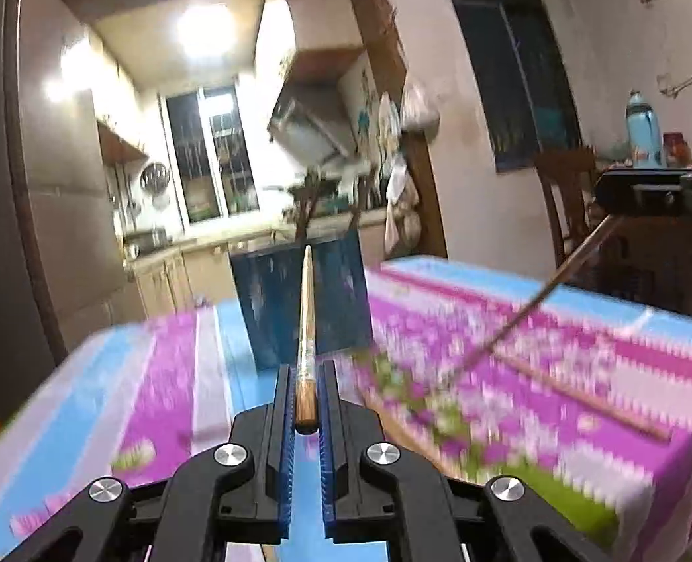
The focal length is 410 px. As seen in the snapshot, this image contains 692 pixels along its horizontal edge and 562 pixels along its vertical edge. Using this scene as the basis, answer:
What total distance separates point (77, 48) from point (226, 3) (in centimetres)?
149.7

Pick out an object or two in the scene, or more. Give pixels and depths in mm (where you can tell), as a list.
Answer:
- chair (563, 192): 1887 mm
- blue slotted utensil holder (291, 306)

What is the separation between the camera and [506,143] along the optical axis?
1.88 metres

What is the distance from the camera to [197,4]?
2039 mm

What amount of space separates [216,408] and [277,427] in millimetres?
325

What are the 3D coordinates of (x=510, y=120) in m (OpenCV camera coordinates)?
(0.874, -0.816, 1.886)

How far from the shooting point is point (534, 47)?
1921 mm

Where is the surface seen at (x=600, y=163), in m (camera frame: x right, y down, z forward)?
(1.417, -0.619, 1.859)

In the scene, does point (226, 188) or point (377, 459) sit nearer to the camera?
point (377, 459)

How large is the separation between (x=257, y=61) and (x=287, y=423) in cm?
360.8

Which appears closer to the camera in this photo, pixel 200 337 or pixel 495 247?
pixel 200 337

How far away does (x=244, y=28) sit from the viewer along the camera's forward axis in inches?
102.21

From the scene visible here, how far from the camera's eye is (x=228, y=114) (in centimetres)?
358.4

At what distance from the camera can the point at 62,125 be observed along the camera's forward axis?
0.94 meters

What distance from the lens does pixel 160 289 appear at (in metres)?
2.08

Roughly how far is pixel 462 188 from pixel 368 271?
106.2 cm

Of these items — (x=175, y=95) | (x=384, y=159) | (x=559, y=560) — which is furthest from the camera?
(x=175, y=95)

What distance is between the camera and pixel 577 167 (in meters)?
1.86
